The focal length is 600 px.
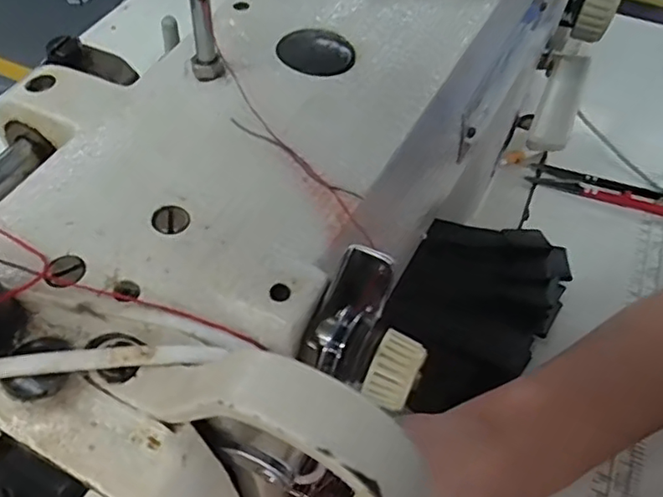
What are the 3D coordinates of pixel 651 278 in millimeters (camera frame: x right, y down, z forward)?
(210, 20, 408)

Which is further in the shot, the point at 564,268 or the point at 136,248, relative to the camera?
the point at 564,268

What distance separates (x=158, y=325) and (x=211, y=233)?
0.92 inches

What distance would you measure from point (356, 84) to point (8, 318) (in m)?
0.100

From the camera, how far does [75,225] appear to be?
11.6cm

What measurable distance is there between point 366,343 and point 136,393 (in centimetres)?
4.4

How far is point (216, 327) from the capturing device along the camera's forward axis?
0.352ft

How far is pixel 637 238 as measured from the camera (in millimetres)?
431

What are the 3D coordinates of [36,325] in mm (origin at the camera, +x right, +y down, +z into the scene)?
(-51, 14, 101)

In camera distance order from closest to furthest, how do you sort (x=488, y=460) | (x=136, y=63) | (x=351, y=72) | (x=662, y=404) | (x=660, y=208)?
1. (x=351, y=72)
2. (x=488, y=460)
3. (x=662, y=404)
4. (x=660, y=208)
5. (x=136, y=63)

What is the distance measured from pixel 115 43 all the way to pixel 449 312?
16.55 inches

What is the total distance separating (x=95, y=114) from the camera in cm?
14.4

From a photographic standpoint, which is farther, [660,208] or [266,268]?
[660,208]

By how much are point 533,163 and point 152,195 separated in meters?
0.394

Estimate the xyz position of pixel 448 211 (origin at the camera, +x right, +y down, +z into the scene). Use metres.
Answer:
(0.080, -0.026, 0.421)

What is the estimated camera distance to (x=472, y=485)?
24.9cm

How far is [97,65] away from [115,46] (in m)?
0.451

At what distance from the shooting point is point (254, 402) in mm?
104

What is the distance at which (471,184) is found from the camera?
1.380 ft

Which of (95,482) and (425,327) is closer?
(95,482)

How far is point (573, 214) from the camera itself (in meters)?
0.446

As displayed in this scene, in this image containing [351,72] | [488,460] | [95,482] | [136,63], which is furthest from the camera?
[136,63]

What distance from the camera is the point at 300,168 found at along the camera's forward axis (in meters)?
0.133
